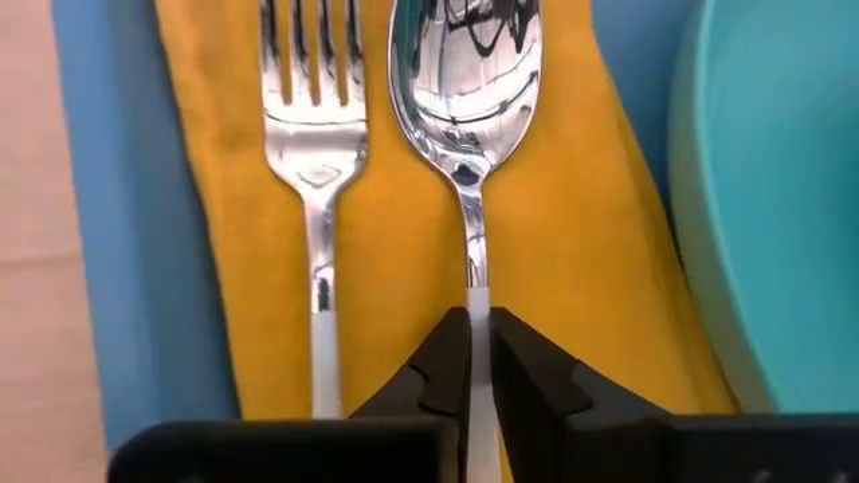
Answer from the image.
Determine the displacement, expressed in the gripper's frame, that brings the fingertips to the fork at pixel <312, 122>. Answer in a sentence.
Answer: In gripper coordinates, the offset from the fingertips to the fork at pixel <312, 122> is 4.1 cm to the left, 4.7 cm up and 1.8 cm forward.
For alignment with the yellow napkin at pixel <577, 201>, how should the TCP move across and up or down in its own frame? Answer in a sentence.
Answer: Move 2.9 cm to the right and 2.6 cm up.
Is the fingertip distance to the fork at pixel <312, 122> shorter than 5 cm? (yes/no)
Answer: No.
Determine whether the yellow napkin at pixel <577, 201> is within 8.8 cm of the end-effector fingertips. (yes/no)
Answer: Yes.
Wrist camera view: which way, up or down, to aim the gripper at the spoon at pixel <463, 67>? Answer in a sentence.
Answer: Camera frame says up.
